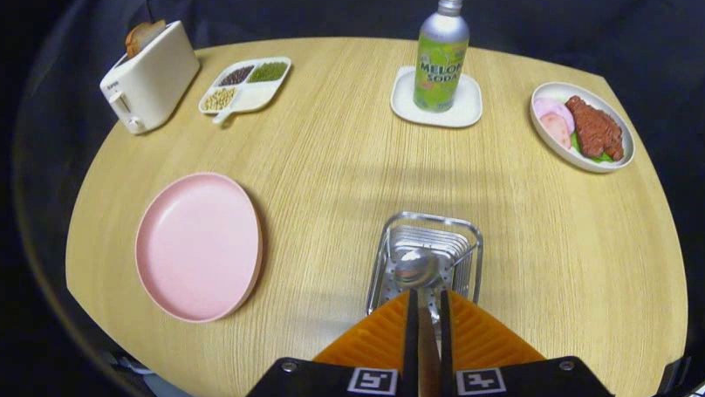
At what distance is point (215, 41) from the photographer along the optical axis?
28.04 inches

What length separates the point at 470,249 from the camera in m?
0.273

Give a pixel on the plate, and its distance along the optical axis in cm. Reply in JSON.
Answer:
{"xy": [199, 245], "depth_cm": 32.2}

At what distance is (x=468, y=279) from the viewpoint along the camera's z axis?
0.261 metres

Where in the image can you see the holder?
(426, 256)

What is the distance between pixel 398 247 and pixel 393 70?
0.369 m

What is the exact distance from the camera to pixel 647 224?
0.240 m

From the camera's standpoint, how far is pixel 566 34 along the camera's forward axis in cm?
39.5

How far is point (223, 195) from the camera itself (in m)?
0.347

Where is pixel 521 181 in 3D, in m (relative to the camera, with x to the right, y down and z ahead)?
(0.210, -0.023, 0.313)

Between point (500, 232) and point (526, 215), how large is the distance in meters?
0.044

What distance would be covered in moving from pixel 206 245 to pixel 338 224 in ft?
0.570

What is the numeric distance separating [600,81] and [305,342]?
2.563 ft

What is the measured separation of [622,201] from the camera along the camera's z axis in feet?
0.879

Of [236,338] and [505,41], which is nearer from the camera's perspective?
[236,338]

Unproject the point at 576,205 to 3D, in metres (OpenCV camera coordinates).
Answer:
(0.278, 0.016, 0.281)

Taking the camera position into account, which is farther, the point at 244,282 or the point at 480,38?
the point at 480,38

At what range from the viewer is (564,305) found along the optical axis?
0.226 metres

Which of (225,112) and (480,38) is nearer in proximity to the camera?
(225,112)
